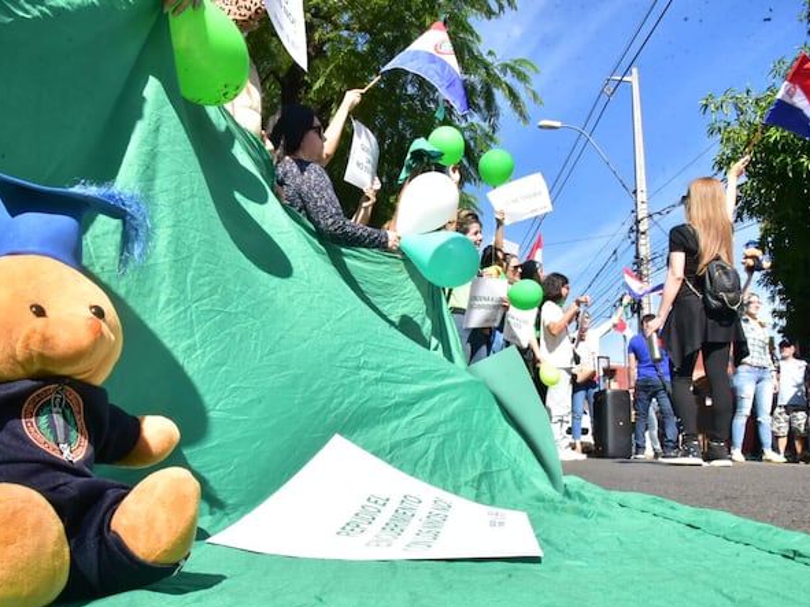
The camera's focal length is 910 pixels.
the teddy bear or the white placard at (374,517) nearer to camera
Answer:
the teddy bear
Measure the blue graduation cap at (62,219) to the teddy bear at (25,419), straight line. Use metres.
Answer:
0.179 meters
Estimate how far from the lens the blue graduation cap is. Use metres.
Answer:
0.772 meters
